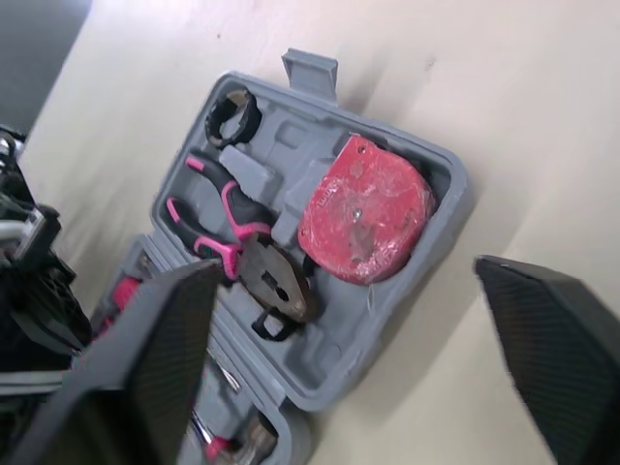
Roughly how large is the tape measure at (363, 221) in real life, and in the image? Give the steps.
Physical size ≈ 5.6 cm
Edges: (334, 275), (399, 156)
Size in the image = √((399 - 334)² + (275 - 156)²) = 136 px
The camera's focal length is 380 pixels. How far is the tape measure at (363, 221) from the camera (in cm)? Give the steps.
Distance from the camera = focal length · physical size / size in the image = 380 · 5.6 / 136 = 15.6 cm
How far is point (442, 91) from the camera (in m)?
0.18
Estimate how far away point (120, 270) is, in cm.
28.6
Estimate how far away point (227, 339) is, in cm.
19.8
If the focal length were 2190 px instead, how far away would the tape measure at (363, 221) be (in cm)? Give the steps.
Distance from the camera = focal length · physical size / size in the image = 2190 · 5.6 / 136 = 90.2 cm
